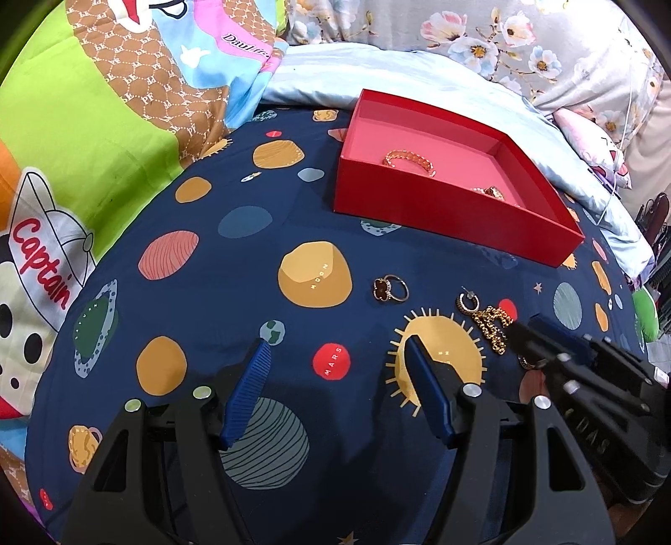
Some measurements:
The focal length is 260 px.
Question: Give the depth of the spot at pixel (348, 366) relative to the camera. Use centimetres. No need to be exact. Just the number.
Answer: 13

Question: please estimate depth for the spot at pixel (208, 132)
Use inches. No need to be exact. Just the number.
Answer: 10

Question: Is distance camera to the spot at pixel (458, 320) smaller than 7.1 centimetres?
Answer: nope

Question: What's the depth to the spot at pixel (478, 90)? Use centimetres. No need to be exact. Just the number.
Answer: 65

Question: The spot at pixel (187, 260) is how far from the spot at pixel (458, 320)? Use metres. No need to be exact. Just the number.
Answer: 0.19

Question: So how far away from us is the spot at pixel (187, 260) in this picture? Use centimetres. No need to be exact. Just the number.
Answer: 15

